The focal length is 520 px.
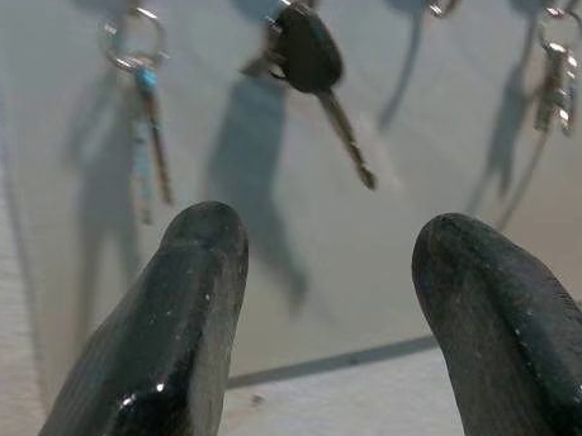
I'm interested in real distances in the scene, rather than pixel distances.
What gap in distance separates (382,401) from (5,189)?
7.86 inches

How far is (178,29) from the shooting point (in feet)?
0.563

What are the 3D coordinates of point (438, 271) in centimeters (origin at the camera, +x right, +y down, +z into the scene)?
(2.6, 1.0, 9.3)

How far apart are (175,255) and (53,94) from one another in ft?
0.397

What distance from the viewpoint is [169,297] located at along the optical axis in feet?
0.218

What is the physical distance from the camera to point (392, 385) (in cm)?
26.7

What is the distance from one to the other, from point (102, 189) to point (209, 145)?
0.135 feet

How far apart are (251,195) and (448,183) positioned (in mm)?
90

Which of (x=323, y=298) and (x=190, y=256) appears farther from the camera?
(x=323, y=298)

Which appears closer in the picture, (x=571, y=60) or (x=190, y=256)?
(x=190, y=256)

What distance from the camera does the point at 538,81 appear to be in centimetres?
22.6

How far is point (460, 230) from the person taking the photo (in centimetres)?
8.9

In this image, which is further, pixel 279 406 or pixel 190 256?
pixel 279 406

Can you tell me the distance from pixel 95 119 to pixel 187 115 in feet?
0.101

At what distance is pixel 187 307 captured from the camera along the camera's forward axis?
65 millimetres

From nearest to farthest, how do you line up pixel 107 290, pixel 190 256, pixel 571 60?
pixel 190 256 → pixel 107 290 → pixel 571 60

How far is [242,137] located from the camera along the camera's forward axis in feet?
0.632

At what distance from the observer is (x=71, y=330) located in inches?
7.93

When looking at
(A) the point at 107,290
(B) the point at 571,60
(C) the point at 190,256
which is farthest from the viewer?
(B) the point at 571,60

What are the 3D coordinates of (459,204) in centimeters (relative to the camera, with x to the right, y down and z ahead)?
(7.7, -0.6, 23.6)

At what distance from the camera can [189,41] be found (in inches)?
6.86

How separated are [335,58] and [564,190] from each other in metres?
0.159

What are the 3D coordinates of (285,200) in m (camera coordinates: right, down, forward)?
(-0.002, -0.007, 0.208)
